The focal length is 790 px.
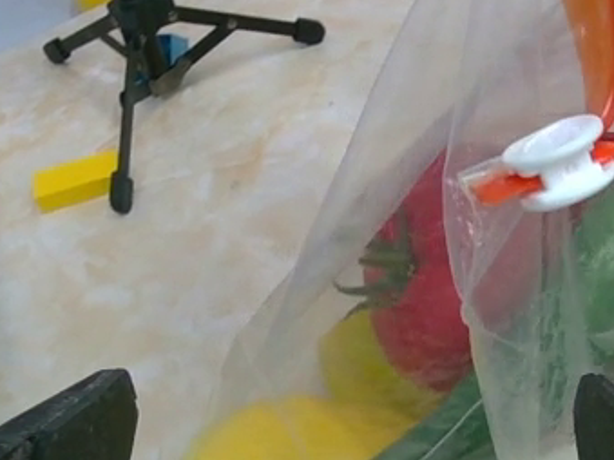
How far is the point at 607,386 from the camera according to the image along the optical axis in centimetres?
13.1

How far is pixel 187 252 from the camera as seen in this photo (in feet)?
1.371

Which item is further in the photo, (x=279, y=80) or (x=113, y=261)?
(x=279, y=80)

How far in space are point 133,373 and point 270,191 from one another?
0.134 metres

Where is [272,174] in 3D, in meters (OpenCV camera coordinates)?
(-0.019, -0.031, 0.455)

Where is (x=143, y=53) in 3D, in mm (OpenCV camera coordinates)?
(-100, -108, 498)

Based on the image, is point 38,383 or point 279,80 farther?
point 279,80

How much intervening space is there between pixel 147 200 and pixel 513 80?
351 mm

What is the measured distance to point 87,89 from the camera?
0.551 meters

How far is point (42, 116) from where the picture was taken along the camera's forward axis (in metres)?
0.536

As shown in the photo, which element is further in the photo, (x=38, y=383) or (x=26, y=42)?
(x=26, y=42)

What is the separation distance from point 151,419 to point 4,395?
0.076m

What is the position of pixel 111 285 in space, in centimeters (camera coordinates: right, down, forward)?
(-10.1, 2.9, 41.0)

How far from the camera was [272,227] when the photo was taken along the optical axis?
42.2 centimetres

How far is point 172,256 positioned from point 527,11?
1.039 ft

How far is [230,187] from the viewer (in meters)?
0.451

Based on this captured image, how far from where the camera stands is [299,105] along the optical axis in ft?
1.636

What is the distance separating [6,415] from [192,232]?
133 mm

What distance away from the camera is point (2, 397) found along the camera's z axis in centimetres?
36.7

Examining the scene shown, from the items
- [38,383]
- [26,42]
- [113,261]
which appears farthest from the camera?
[26,42]

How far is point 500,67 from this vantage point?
127 millimetres

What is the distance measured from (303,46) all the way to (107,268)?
22.0 cm

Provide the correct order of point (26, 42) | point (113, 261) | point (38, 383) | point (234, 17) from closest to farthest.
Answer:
point (38, 383)
point (113, 261)
point (234, 17)
point (26, 42)
